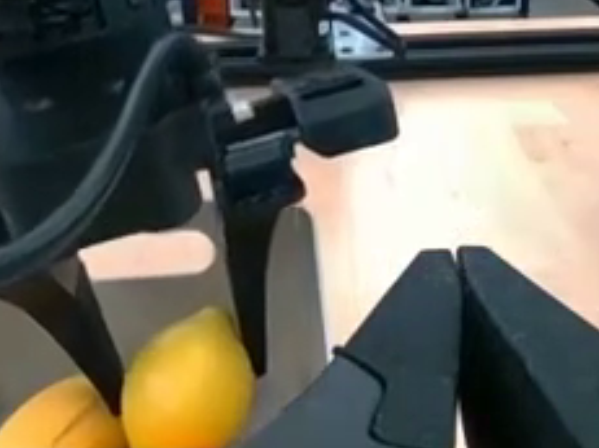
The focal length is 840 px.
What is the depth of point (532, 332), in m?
0.08
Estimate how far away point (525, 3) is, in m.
2.29
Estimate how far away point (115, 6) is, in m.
0.24
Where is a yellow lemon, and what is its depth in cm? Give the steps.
Pixel: (190, 381)
Edges: (125, 383), (252, 383)
Span in the image = 252 - 125 = 127 px
Physical span ~ 4.3 cm
Depth = focal length * physical span / span in the image = 840 * 4.3 / 127 = 28.4 cm
